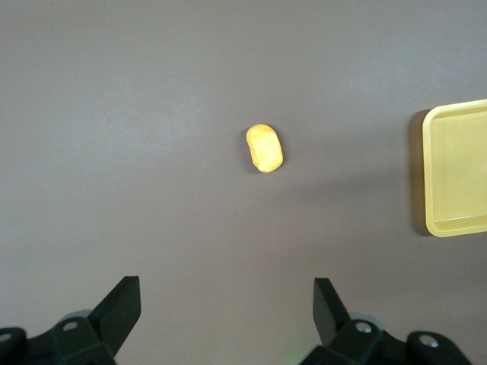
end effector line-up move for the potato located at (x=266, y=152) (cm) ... right 4.7 and up 9.0
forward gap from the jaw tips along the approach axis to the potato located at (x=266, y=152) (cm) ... 38.1
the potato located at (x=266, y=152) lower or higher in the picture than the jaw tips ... higher
